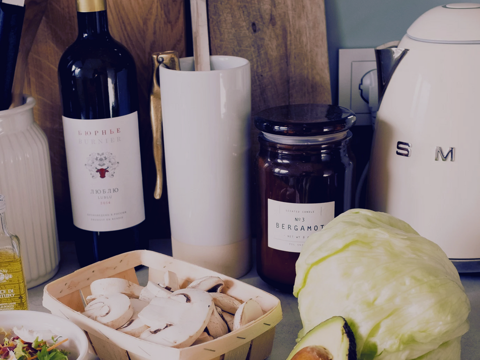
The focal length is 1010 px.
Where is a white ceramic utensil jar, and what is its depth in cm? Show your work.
Location: (209, 162)
Edge pixels: (210, 58), (217, 270)
Size in pixels = sqrt((217 - 210)^2 + (270 - 58)^2) = 212 px
True size ≈ 19.4 cm
Depth = focal length * true size / size in pixels = 1010 * 19.4 / 212 = 92.4 cm
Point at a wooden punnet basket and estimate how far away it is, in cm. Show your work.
Location: (154, 355)
Edge pixels: (44, 297), (270, 349)
Size in pixels = sqrt((270 - 44)^2 + (349 - 297)^2) = 232 px
True size ≈ 18.4 cm
Depth = focal length * true size / size in pixels = 1010 * 18.4 / 232 = 80.1 cm
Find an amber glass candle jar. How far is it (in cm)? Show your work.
Location: (299, 182)
Edge pixels: (274, 287), (317, 104)
Size in pixels = sqrt((317 - 274)^2 + (287 - 104)^2) = 188 px
True size ≈ 16.5 cm
Depth = focal length * true size / size in pixels = 1010 * 16.5 / 188 = 88.6 cm
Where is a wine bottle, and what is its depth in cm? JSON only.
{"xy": [101, 121], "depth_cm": 91.2}
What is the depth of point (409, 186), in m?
0.92
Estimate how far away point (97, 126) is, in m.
0.91
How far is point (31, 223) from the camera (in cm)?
95.9
